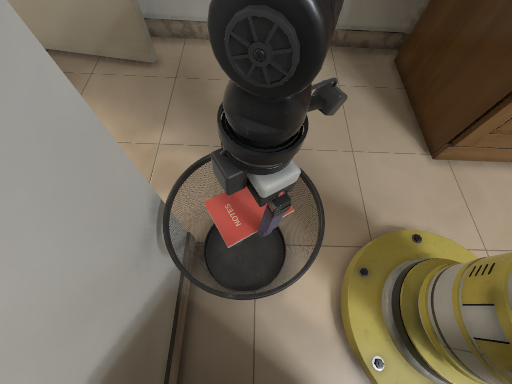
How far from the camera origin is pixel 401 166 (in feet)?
2.551

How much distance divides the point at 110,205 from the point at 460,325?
53.9cm

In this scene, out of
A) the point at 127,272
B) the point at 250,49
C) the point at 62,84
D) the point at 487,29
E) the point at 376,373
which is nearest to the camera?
the point at 250,49

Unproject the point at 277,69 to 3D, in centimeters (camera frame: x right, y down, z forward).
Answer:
(1.0, -5.5, 10.5)

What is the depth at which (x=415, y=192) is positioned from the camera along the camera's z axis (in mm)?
735

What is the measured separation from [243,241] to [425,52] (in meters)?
0.940

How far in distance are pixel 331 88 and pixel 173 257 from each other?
0.966ft

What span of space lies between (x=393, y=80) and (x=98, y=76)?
120.0 centimetres

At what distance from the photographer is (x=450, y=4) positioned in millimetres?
741

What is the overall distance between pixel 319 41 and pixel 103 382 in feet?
1.195

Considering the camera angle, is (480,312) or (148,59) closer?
(480,312)

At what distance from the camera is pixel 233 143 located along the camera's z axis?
0.530 ft

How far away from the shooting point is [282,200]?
0.703ft

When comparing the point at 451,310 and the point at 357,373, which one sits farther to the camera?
the point at 357,373

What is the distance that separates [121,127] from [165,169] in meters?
0.244

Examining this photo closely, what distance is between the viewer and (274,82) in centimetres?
11.0

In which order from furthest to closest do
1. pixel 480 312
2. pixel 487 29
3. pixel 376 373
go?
pixel 487 29, pixel 376 373, pixel 480 312

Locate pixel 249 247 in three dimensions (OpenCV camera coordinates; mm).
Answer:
(-18, 152, 631)

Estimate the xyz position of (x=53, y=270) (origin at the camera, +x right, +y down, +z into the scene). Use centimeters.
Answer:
(-15.9, 6.2, 18.1)

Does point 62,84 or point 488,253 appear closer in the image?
point 62,84

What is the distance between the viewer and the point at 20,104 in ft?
0.495

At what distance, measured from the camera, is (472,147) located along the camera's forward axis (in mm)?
733

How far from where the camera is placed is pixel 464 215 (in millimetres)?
706
